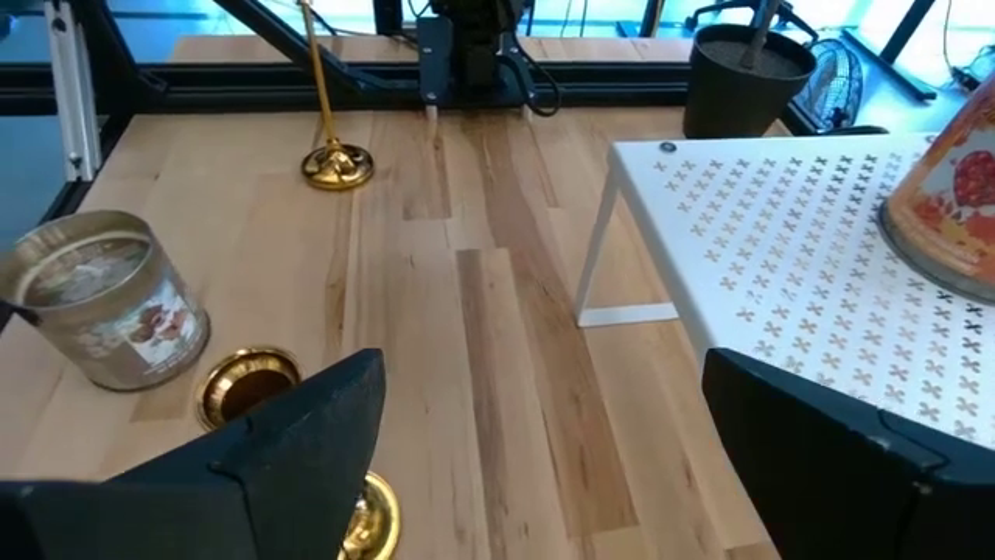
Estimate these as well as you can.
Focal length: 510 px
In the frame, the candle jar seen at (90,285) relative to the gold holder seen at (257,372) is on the left.
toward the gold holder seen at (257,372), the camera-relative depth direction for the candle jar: closer
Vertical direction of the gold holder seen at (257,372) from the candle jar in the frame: down
